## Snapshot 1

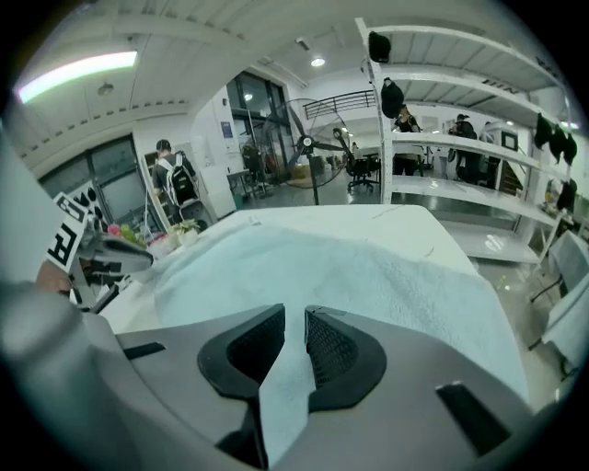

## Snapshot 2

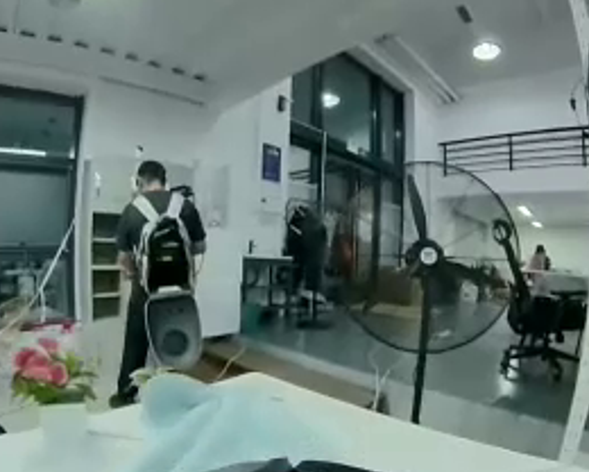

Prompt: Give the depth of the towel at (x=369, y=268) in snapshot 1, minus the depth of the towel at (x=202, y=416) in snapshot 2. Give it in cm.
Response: -33.2 centimeters

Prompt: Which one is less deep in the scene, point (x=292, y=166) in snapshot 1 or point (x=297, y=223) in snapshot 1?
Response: point (x=297, y=223) in snapshot 1

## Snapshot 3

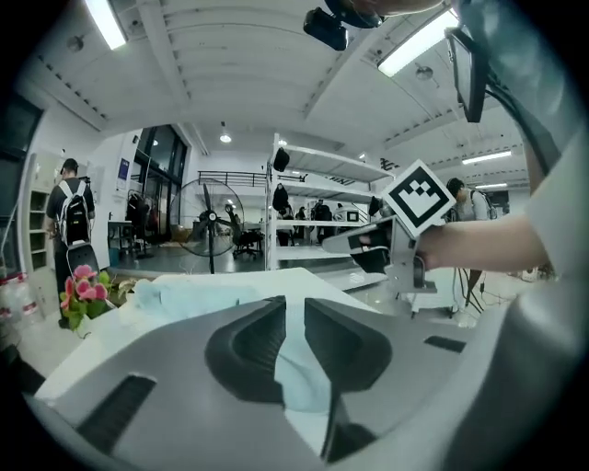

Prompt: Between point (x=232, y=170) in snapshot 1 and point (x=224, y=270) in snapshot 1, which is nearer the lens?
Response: point (x=224, y=270) in snapshot 1

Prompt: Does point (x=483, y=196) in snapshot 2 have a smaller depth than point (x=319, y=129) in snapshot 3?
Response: yes

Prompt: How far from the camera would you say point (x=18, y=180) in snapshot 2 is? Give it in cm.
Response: 259.4 centimeters

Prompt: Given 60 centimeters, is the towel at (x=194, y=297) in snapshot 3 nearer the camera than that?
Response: yes

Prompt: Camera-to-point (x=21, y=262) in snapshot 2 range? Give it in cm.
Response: 254.3 centimeters

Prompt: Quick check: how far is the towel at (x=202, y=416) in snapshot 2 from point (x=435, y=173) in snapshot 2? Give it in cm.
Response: 127.7 centimeters

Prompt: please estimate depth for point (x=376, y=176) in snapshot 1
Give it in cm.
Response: 232.8 centimeters

